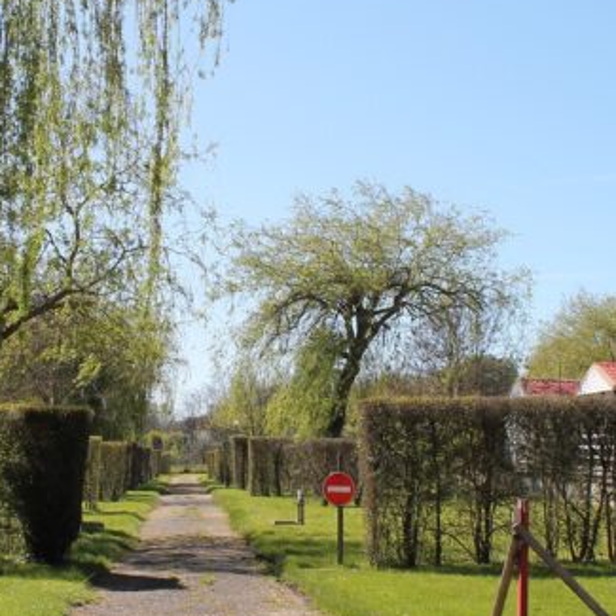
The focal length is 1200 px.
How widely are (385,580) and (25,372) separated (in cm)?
3131

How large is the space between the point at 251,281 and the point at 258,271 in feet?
1.18

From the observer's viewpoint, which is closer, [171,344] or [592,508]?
[592,508]

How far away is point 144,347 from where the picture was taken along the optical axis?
84.1 feet

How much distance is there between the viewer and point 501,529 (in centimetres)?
1571

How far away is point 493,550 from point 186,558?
5178 millimetres

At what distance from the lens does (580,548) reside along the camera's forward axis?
15957mm

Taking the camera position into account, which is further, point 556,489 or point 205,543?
point 205,543

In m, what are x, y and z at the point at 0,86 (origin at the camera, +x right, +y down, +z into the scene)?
(-2.06, -1.49, 7.94)

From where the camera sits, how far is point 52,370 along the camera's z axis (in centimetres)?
4402

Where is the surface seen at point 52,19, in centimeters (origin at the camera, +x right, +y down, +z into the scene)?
(-178, -200, 826)

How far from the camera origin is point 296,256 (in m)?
35.3

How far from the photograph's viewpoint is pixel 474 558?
15.7m

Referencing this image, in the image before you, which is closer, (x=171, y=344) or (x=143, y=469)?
(x=171, y=344)

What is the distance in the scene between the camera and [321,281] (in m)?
35.0

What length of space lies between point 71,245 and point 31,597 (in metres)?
11.8

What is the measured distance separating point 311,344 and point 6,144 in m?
27.4

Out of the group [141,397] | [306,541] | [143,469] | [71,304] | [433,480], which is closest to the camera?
[433,480]

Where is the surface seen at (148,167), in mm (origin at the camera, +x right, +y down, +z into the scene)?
(-1143, -1007, 8582)

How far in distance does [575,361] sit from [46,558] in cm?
6043

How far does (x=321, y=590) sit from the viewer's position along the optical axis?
42.4 feet

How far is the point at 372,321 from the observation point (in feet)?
115

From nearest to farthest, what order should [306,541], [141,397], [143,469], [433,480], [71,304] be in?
[433,480] → [306,541] → [71,304] → [141,397] → [143,469]
